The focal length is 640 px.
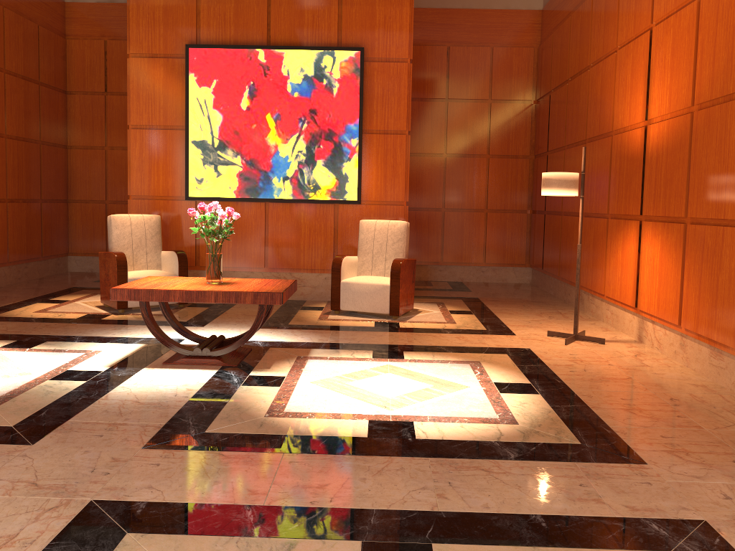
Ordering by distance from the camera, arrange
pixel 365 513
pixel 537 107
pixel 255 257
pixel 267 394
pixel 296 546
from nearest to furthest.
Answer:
1. pixel 296 546
2. pixel 365 513
3. pixel 267 394
4. pixel 255 257
5. pixel 537 107

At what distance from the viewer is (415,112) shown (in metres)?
9.32

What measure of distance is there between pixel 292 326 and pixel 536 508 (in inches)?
144

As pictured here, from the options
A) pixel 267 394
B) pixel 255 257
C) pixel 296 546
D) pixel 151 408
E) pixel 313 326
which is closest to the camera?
pixel 296 546

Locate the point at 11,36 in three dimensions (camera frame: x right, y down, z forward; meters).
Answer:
(-4.47, -2.68, 7.98)

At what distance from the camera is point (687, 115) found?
4636mm

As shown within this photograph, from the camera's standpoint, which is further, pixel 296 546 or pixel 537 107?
pixel 537 107

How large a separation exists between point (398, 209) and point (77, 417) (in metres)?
4.56

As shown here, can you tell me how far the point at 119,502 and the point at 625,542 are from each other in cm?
183

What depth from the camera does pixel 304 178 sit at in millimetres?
7182

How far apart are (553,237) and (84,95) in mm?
7024

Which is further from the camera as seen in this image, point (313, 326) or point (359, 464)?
point (313, 326)

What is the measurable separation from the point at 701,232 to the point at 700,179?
37cm

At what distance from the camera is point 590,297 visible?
22.4ft

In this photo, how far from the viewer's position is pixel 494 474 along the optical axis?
107 inches

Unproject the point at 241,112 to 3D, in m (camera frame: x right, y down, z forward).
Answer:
(-1.41, -1.55, 7.14)

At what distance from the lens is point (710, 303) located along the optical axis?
4.25 meters

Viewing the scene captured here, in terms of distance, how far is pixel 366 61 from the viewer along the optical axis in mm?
7152

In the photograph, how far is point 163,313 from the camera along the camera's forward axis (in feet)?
15.7

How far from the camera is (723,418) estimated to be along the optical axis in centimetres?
351

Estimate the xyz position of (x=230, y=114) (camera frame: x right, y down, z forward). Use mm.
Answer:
(-1545, -1526, 7151)

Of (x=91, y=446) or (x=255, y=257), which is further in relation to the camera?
(x=255, y=257)

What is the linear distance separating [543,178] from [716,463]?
2927 mm
